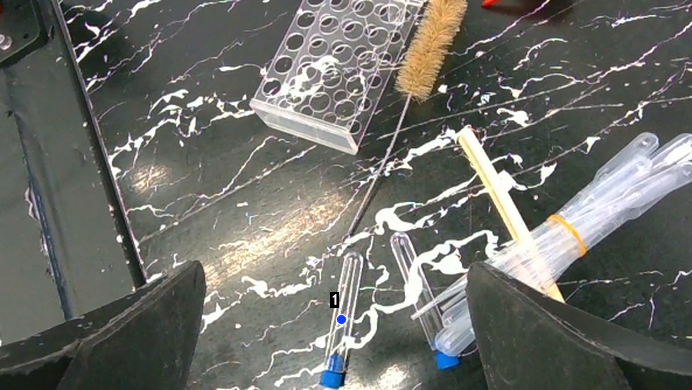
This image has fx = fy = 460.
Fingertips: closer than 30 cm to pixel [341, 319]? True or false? true
